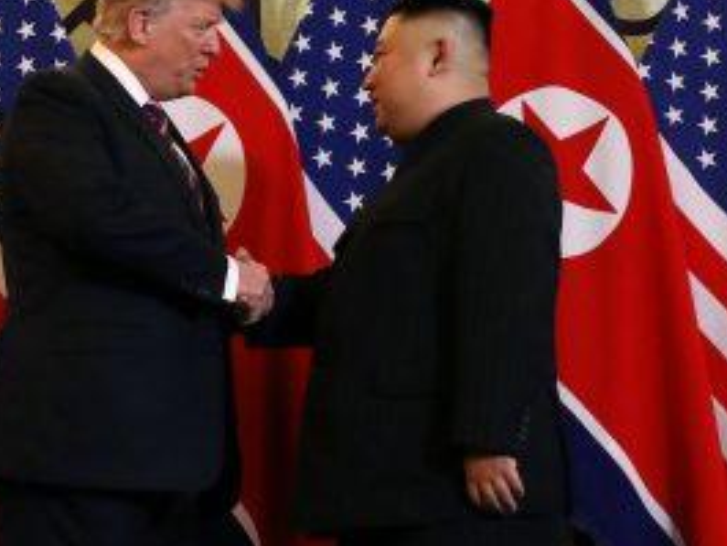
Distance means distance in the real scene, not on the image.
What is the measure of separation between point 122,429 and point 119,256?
0.24 metres

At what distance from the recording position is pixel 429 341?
124 inches

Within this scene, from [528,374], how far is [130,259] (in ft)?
1.90

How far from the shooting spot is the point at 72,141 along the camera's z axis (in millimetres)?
3137

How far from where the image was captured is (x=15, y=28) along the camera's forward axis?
13.0ft

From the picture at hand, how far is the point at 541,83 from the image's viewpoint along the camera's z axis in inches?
157

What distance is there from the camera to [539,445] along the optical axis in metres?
3.10

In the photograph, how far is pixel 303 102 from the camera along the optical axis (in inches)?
158

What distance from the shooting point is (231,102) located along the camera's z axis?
397cm

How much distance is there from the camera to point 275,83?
4007mm

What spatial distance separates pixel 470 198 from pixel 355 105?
92 centimetres

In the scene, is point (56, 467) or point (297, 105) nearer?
point (56, 467)

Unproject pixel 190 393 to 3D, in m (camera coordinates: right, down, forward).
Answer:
(-0.25, 0.17, 3.15)

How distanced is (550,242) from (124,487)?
0.70 metres

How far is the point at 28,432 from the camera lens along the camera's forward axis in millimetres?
3060

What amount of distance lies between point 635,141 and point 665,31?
0.24 metres

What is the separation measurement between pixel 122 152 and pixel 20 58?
83cm

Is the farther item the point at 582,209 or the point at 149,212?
the point at 582,209

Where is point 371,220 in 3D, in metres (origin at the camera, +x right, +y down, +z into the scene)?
(0.01, -0.08, 3.28)

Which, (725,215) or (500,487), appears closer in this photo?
(500,487)

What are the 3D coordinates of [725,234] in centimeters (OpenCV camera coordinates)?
(65, -7, 395)
